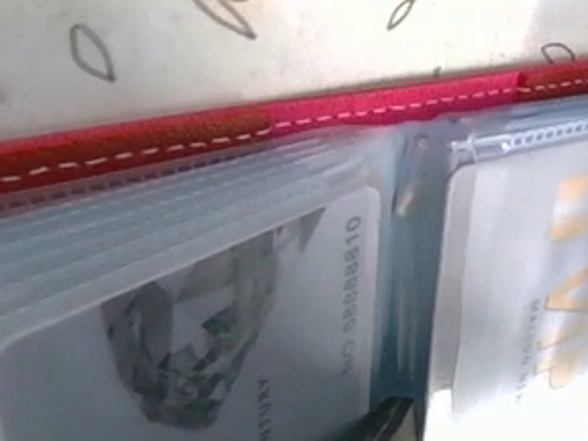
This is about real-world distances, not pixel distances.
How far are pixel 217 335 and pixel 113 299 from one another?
1.6 cm

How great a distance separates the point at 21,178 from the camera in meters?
0.105

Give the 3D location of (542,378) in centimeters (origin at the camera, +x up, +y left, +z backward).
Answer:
(-3.0, -4.7, -16.2)

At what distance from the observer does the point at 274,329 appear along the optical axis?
0.119 meters

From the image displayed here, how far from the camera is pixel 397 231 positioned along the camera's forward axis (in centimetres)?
13.2

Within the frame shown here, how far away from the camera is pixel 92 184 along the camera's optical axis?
0.109 m

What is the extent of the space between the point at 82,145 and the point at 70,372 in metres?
0.026

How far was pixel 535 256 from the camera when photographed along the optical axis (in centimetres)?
14.5

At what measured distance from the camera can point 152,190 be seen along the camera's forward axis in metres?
0.109

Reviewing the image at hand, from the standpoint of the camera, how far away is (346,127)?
0.408ft

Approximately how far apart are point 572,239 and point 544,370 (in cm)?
2.8

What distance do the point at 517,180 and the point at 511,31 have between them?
0.90 inches

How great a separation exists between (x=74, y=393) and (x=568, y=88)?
91mm

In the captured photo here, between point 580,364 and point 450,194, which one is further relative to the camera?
point 580,364

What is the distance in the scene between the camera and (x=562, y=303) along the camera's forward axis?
154 mm

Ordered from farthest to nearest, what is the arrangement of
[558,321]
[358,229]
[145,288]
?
[558,321]
[358,229]
[145,288]

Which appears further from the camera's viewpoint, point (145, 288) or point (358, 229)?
point (358, 229)

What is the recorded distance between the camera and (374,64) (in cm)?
12.4

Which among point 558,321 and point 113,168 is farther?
point 558,321

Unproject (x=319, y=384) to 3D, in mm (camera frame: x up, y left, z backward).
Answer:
(-24, -4, -129)

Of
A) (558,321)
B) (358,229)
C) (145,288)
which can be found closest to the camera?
(145,288)

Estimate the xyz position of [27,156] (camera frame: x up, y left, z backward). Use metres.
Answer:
(0.007, 0.027, -0.105)

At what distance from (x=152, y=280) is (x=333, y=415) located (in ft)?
0.148
